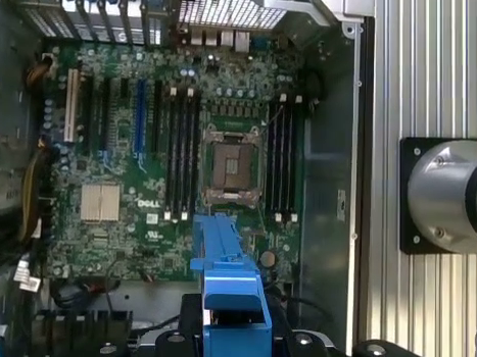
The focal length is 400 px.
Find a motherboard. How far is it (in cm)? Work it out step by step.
Location: (164, 136)
Endpoints: (175, 49), (175, 279)
Apparent size = 279 - 49 = 230 px
Real size ≈ 28.5 cm
Depth = focal length × real size / apparent size = 400 × 28.5 / 230 = 49.6 cm
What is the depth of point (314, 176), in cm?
48.1
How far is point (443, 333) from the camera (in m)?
0.551
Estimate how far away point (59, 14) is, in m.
0.405
